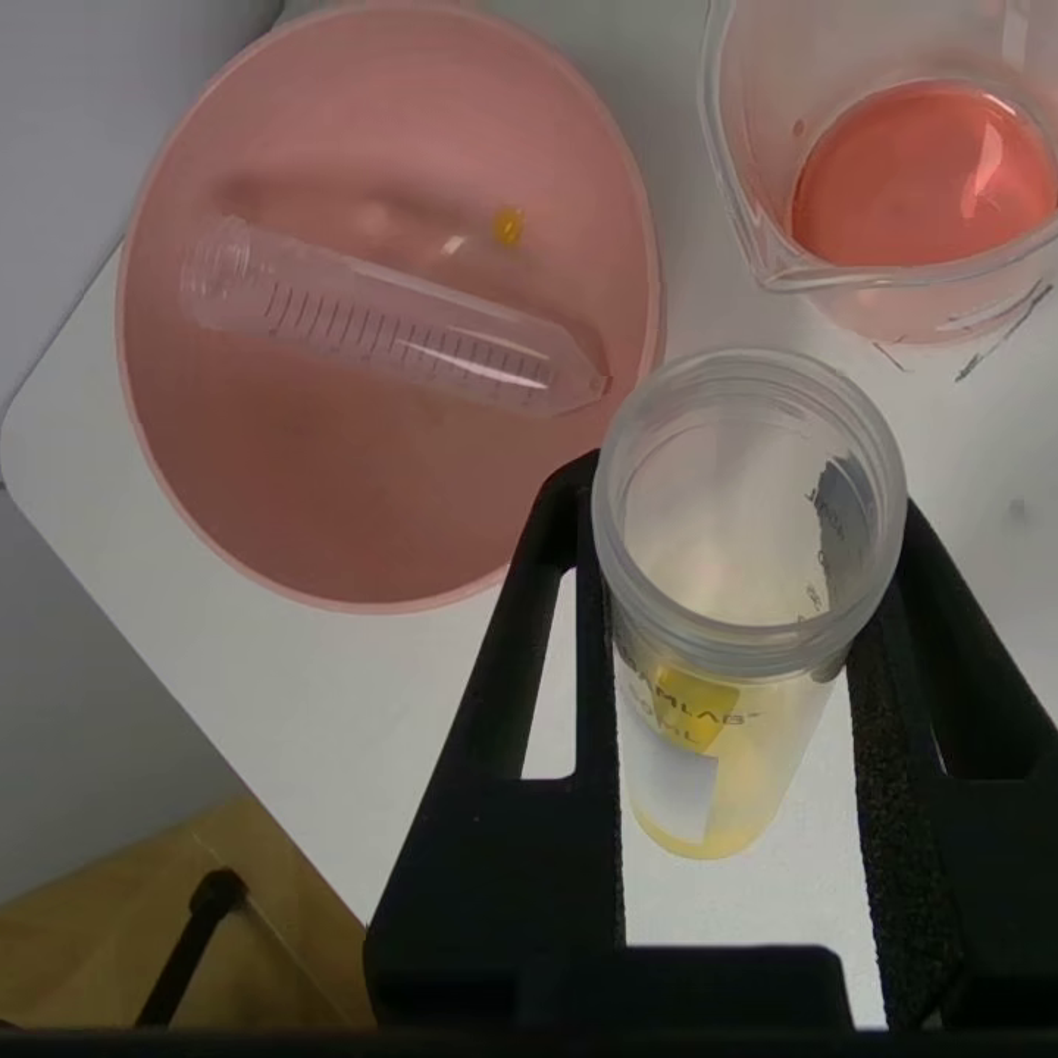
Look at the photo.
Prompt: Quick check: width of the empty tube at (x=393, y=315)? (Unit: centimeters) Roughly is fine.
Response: 3

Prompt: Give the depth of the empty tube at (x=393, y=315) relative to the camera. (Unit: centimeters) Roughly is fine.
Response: 27

